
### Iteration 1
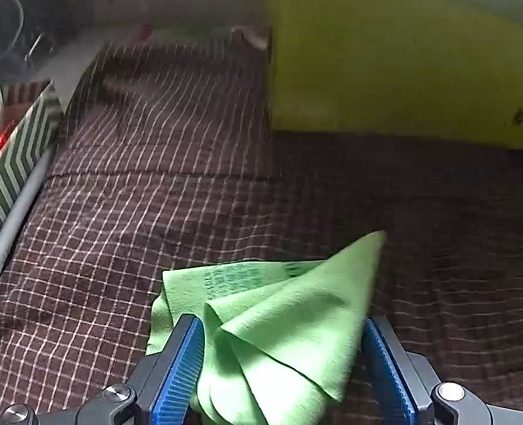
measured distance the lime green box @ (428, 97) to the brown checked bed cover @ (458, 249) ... 9 centimeters

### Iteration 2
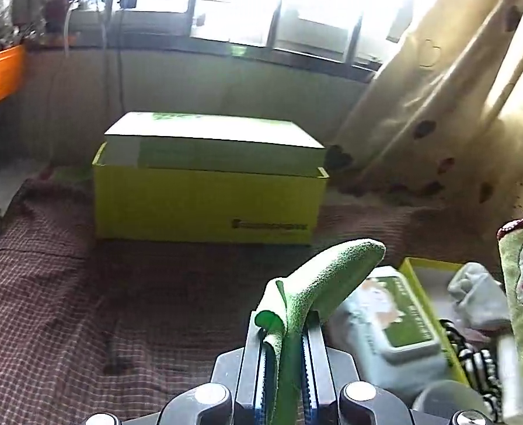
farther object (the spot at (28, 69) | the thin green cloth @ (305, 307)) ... The spot at (28, 69)
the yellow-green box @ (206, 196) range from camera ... 40 centimeters

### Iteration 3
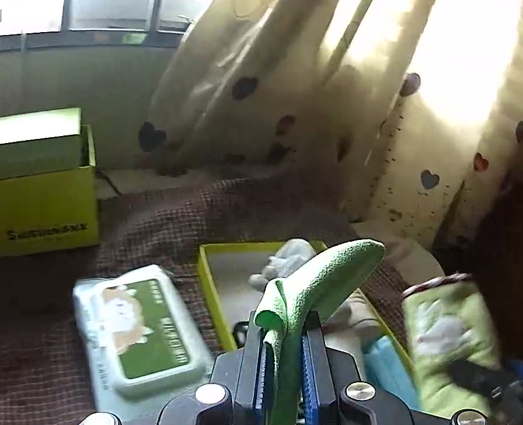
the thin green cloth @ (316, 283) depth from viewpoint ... 12 centimeters
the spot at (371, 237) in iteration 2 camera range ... 46 centimeters
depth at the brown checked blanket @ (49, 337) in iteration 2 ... 27 centimeters
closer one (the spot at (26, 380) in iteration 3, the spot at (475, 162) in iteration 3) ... The spot at (26, 380) in iteration 3
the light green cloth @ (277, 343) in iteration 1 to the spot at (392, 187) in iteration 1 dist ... 11 centimeters
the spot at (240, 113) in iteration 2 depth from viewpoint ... 60 centimeters
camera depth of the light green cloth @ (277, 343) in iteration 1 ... 11 centimeters
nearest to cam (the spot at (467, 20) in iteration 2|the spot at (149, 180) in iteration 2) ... The spot at (149, 180) in iteration 2
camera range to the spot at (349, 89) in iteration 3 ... 65 centimeters
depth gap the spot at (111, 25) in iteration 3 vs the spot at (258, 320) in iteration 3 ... 36 centimeters
